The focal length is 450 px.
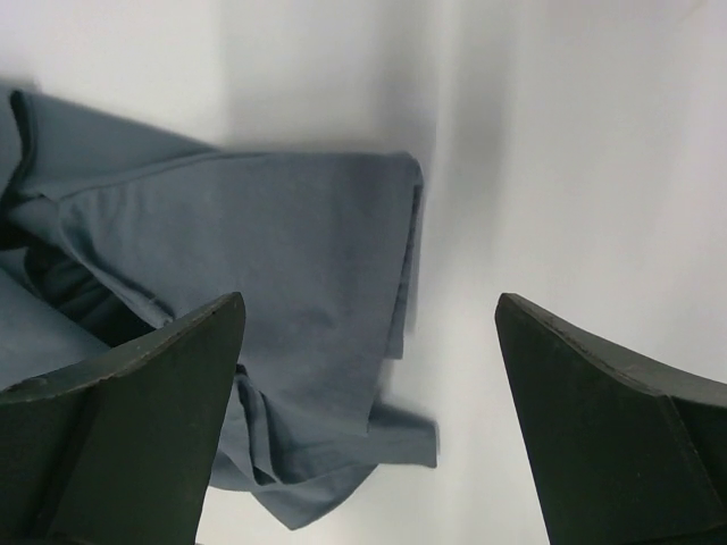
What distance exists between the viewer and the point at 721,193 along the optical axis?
0.800 ft

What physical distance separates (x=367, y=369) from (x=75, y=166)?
0.241 m

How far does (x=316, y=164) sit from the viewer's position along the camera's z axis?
0.259 m

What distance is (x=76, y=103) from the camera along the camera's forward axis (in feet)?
1.015

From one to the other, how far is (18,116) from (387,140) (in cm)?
25.0

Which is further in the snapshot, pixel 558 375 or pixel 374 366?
pixel 374 366

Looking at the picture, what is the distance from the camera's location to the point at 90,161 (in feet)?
0.980

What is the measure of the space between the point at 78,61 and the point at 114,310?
17.6 centimetres

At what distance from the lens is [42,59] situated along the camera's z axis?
12.23 inches

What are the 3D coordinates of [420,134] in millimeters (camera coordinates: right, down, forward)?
(37, -91, 271)

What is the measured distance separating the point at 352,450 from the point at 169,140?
0.800 ft

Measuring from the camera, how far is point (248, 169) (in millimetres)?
263

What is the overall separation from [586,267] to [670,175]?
0.068m

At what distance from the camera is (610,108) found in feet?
0.812

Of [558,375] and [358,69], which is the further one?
[358,69]

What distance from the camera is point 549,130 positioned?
256 millimetres

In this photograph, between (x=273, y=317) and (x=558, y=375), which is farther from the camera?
(x=273, y=317)

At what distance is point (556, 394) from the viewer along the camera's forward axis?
0.352 ft

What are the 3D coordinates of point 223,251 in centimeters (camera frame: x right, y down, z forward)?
(-8.6, -1.9, 27.6)

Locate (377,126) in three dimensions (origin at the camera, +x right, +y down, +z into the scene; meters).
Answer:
(0.010, -0.097, 0.275)

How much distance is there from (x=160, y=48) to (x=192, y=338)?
0.889 ft
